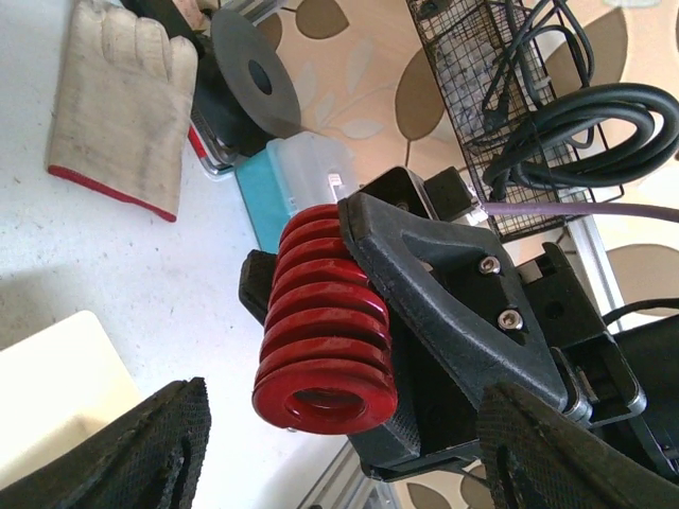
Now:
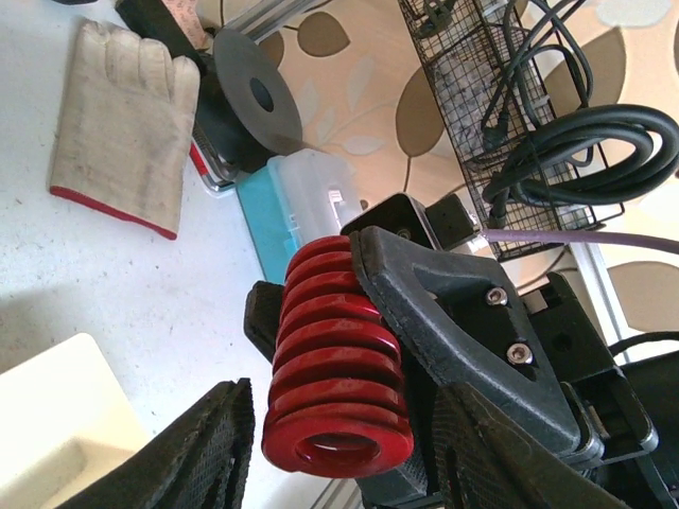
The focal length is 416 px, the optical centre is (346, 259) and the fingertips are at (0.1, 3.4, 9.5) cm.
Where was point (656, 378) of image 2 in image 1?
[648, 343]
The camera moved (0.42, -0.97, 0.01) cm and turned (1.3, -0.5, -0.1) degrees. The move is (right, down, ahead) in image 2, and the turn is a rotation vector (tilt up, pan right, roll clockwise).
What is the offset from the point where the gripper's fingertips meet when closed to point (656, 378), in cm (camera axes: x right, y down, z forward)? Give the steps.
Match in image 1: (648, 343)
Lens distortion: small
With the camera's turn undone = (648, 343) rotated by (-1.3, 0.5, 0.1) degrees = (655, 354)
Disparity in y = 354 - 378 = -24 px
Pixels from centre = 354 - 259 = 95 px
Depth = (focal length × move down - pixels from centre × move ahead) / disparity = (416 × (-0.97) - 95 × 0.01) / (-24) = (-403.52 - 0.95) / (-24) = -404.47 / (-24) = 16.9 cm
Right of the camera ≈ 12.8 cm
Down from the camera ≈ 4.9 cm
Offset = (right, down, depth) - fingertips = (12.8, 4.9, 16.9) - (0.1, 3.4, 9.5) = (12.7, 1.5, 7.4) cm
Would the fingertips close on that exact spot? no
